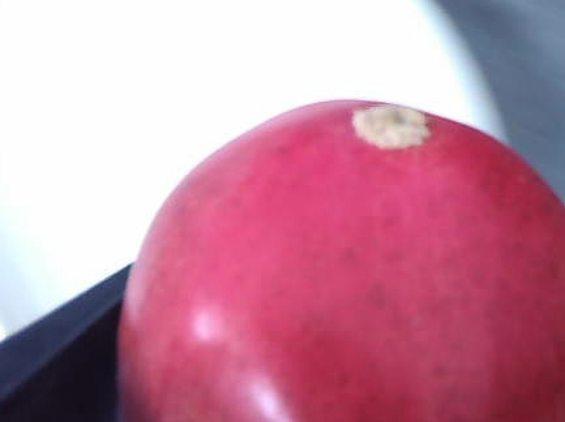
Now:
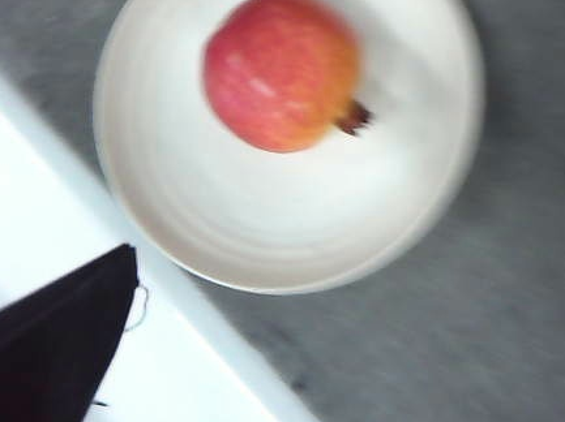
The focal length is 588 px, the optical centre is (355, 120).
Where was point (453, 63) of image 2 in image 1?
[450, 98]
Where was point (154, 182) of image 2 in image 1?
hidden
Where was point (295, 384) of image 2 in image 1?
out of view
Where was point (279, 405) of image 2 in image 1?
out of view
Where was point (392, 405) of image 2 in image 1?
out of view
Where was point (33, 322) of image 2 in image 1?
on the gripper
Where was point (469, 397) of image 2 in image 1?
out of view
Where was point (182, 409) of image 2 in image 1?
out of view
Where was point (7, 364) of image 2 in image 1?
on the gripper
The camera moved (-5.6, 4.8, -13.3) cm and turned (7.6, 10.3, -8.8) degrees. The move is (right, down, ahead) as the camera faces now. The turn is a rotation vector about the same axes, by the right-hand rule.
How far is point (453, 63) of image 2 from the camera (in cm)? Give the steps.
Match in image 1: (450, 98)
Lens distortion: small
With the camera's turn undone = (450, 98) rotated by (-7.6, -10.3, 8.8) degrees = (340, 182)
Parallax in y = 182 - 63 = 119 px
Pixels from centre = 182 - 120 = 62 px
Depth = (focal length * move down - pixels from centre * move ahead) / parallax = (588 * 4.8 - 62 * (-13.3)) / 119 = (2822.4 - (-824.6)) / 119 = 3647 / 119 = 30.6 cm
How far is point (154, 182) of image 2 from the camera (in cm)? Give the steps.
Match in image 1: hidden, so can't triangulate
Depth by eye: about 32.5 cm
